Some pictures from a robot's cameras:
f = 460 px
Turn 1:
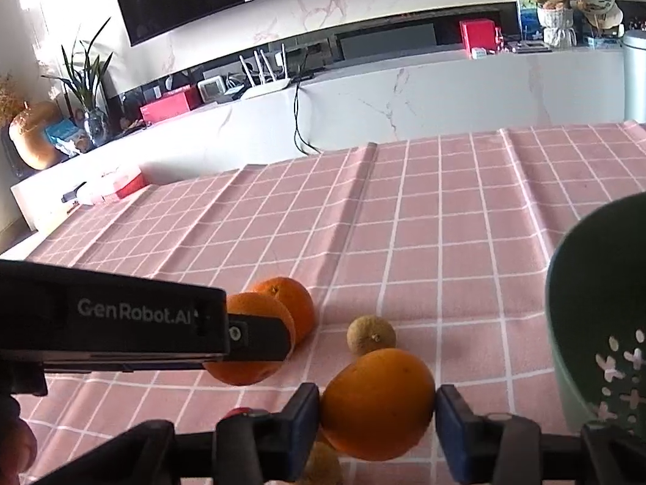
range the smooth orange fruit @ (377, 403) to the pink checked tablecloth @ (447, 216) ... 0.289 m
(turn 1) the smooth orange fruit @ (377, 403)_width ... 0.031 m
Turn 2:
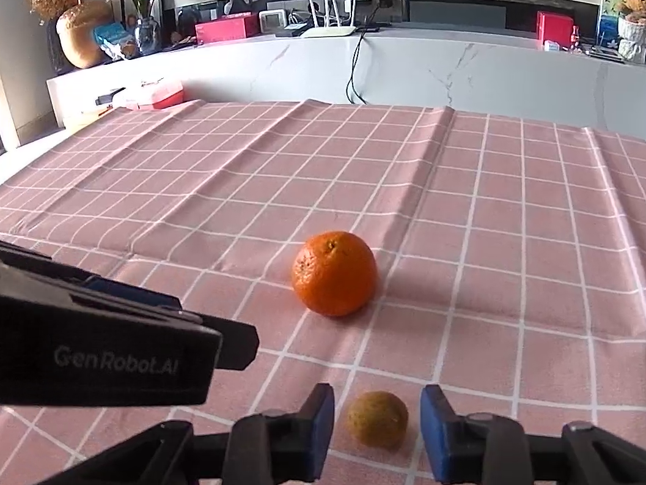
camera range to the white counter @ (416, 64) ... 1.512 m
